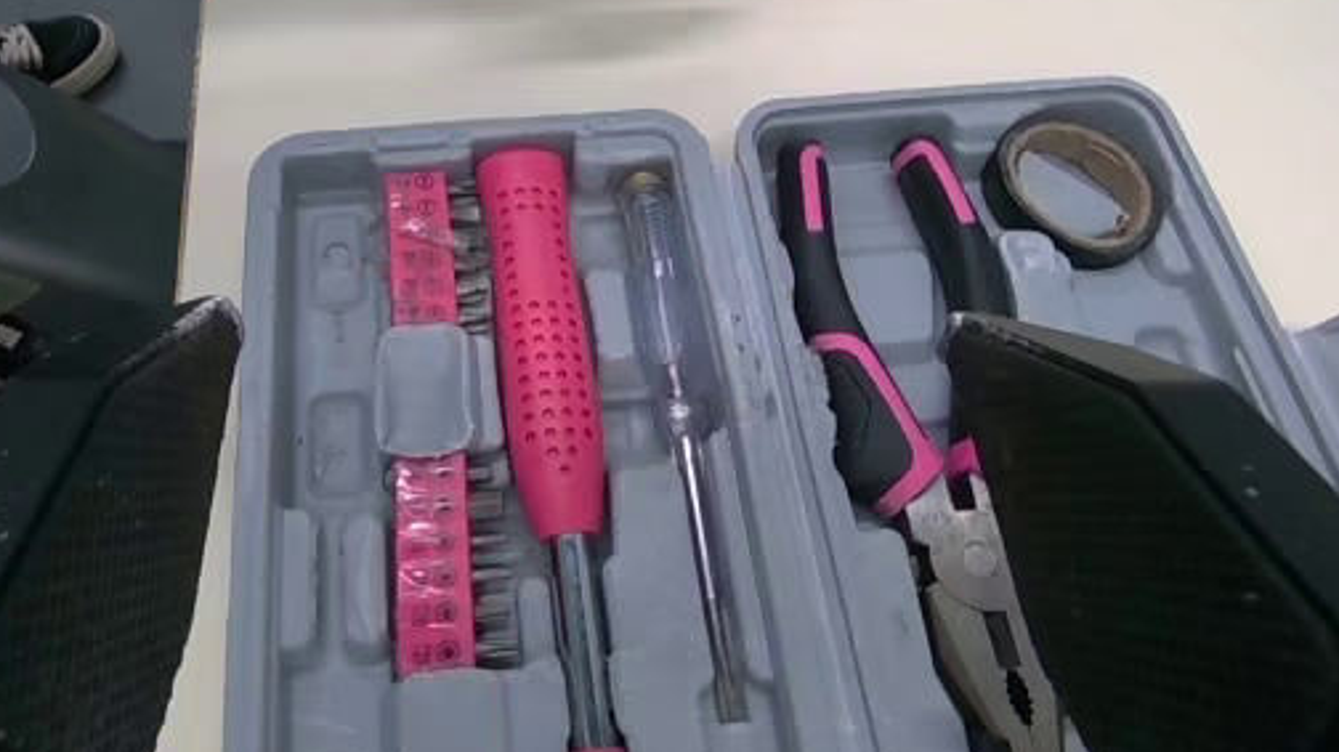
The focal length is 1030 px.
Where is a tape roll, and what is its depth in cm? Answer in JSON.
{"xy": [1045, 139], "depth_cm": 28.2}
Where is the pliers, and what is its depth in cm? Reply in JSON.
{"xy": [923, 484], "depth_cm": 22.9}
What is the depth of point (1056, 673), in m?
0.083
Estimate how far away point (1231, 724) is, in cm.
6.3
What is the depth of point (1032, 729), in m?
0.208
